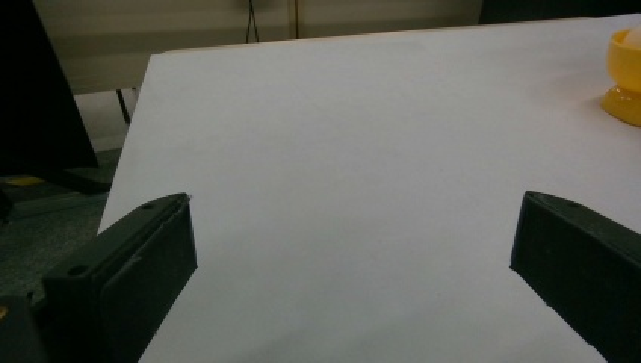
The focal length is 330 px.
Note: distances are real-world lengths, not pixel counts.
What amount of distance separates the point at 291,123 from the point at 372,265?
14.5 cm

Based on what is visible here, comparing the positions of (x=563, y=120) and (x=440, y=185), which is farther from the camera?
(x=563, y=120)

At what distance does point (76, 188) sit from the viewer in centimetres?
97.4

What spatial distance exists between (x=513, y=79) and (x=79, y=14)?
869mm

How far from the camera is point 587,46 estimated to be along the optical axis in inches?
16.40

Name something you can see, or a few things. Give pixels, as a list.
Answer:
- yellow bowl (626, 71)

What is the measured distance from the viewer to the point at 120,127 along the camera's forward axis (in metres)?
1.181

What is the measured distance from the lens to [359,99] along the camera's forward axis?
0.298 metres

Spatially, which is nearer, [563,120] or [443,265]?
[443,265]

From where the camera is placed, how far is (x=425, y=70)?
35.2 cm

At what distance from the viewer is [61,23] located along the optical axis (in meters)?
0.724

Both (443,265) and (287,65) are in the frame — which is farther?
(287,65)

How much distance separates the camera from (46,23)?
716 millimetres

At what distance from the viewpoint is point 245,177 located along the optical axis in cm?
21.2

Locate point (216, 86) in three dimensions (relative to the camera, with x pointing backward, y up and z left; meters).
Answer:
(-0.316, 0.091, 0.100)

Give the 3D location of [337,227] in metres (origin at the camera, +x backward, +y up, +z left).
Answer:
(-0.180, -0.025, -0.009)

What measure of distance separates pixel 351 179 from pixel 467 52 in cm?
28.9

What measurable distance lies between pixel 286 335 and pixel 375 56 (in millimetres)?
334
